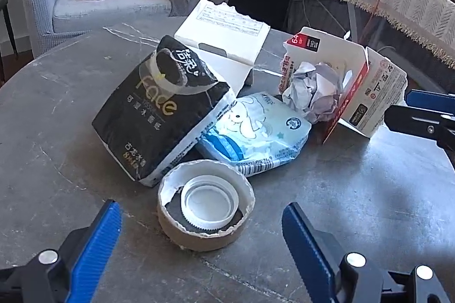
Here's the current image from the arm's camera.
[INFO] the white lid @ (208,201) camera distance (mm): 148
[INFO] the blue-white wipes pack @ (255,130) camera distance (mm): 179
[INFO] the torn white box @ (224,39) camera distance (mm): 217
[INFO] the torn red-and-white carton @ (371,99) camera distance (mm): 193
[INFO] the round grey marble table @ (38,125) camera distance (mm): 178
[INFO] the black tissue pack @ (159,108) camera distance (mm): 141
